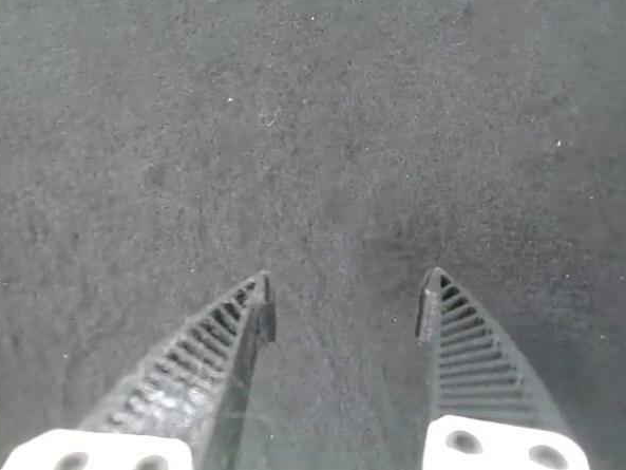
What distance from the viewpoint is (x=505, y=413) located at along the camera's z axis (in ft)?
0.290

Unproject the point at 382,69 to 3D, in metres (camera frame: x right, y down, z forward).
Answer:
(0.027, -0.064, 0.183)

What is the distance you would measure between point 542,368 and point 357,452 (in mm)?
65

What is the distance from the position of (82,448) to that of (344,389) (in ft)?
0.325

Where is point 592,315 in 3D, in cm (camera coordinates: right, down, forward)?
(8.8, 2.5, 15.2)

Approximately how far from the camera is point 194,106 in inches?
7.73

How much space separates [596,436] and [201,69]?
0.193 meters

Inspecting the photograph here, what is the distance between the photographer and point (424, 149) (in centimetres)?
17.3

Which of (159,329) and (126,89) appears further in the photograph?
(126,89)

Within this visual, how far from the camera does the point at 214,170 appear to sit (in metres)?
0.189

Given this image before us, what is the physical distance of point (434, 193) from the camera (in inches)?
6.67

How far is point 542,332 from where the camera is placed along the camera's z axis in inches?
6.06

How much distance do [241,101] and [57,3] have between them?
110 millimetres

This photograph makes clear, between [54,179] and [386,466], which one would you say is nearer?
[386,466]

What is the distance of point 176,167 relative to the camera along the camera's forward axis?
0.193 meters

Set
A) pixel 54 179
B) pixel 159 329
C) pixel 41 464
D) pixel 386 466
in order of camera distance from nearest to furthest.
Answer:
1. pixel 41 464
2. pixel 386 466
3. pixel 159 329
4. pixel 54 179

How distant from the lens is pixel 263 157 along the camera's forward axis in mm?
186

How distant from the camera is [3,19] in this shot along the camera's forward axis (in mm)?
228

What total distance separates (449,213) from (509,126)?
0.125 ft

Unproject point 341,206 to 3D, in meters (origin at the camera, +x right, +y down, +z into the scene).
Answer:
(0.010, -0.010, 0.175)

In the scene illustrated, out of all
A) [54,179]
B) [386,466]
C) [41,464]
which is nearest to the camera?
[41,464]

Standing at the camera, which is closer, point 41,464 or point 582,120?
point 41,464
